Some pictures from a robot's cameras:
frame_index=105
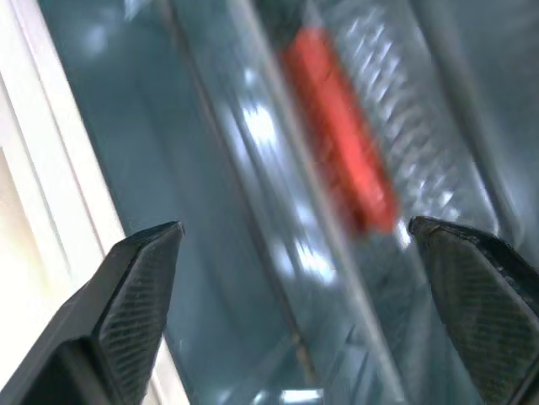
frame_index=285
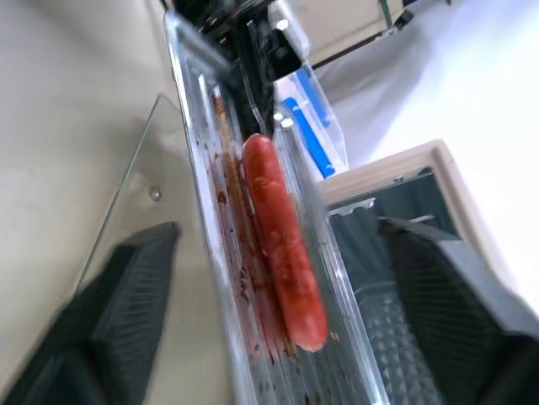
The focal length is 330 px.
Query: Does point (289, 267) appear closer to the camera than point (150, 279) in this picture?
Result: No
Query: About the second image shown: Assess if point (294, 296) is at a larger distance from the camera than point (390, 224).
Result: Yes
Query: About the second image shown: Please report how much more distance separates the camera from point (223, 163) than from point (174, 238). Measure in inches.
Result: My estimate is 2.6 inches.
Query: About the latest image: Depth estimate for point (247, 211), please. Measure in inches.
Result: Somewhere near 6.5 inches.
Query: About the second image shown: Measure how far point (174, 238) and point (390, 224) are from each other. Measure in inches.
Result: Roughly 2.5 inches in a straight line.
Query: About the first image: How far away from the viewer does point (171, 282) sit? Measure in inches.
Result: I'd estimate 3.6 inches.
